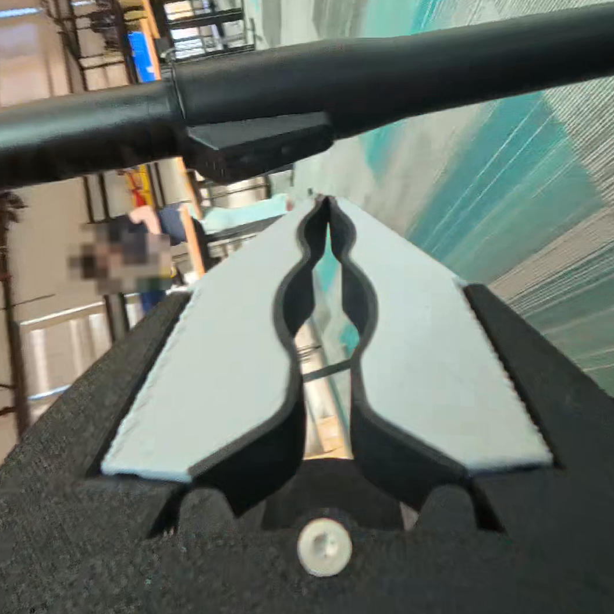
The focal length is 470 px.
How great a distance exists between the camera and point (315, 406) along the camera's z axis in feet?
15.05

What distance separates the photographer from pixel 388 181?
5.397 ft

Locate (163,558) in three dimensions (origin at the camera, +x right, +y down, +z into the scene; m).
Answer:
(-0.015, 0.026, 0.055)

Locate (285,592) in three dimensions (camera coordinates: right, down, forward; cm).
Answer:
(-0.2, 2.8, 5.3)

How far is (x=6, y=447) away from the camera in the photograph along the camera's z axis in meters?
4.62

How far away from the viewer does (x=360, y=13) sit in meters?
1.44

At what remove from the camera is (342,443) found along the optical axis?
4.26 meters

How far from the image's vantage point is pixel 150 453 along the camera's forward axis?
2.74 inches

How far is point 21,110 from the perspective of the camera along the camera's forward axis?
0.453 feet

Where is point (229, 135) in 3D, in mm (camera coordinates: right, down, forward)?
(-23, -53, 138)

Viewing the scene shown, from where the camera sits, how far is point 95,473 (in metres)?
0.07

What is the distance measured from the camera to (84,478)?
2.65 inches
